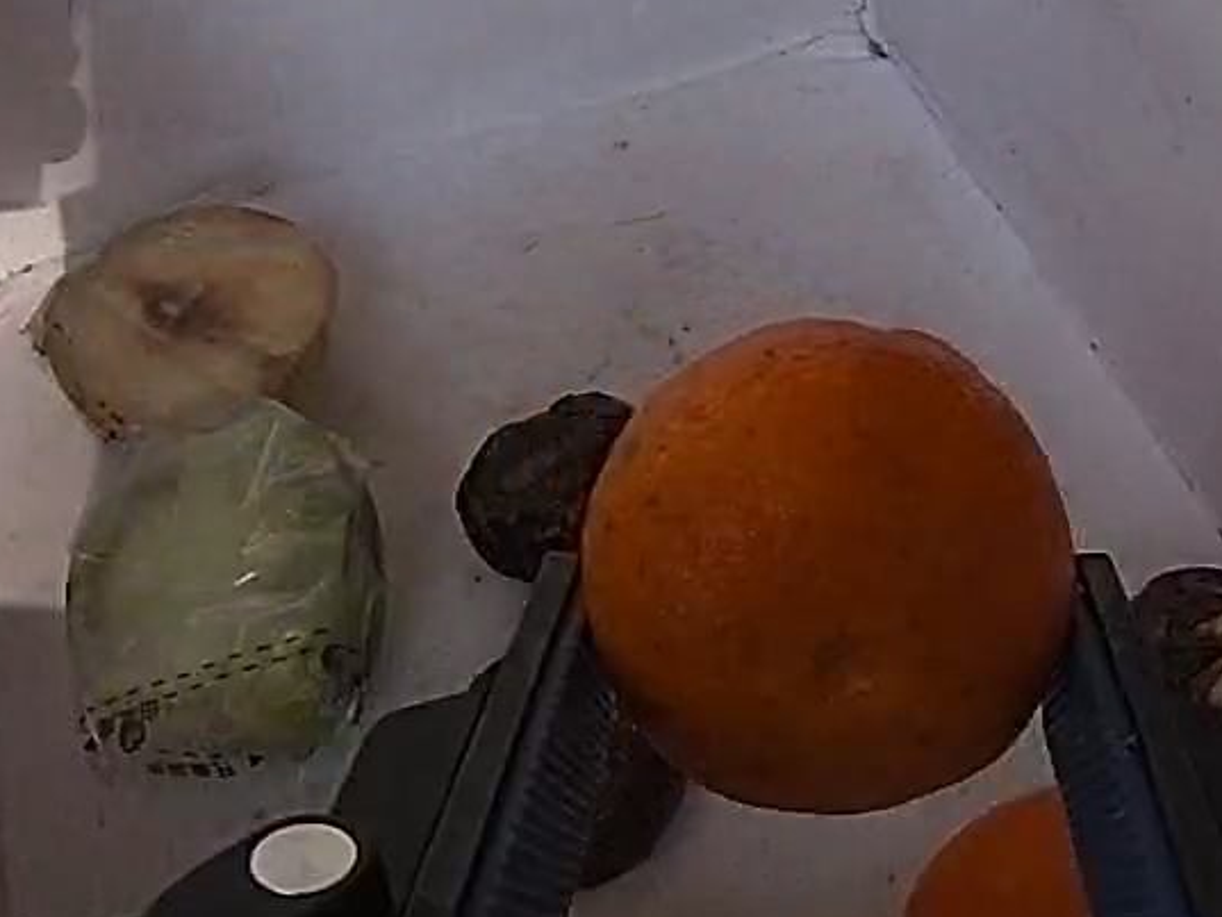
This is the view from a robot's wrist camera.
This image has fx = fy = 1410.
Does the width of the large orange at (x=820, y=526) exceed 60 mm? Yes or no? No.
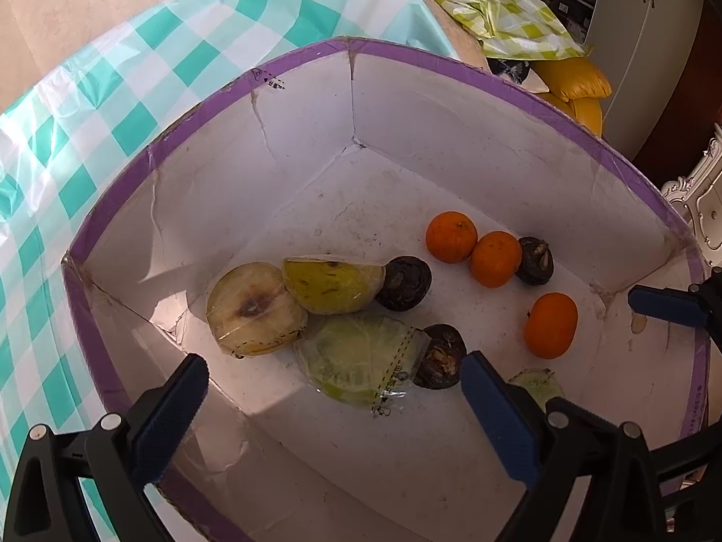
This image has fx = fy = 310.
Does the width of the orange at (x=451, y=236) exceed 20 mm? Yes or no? Yes.
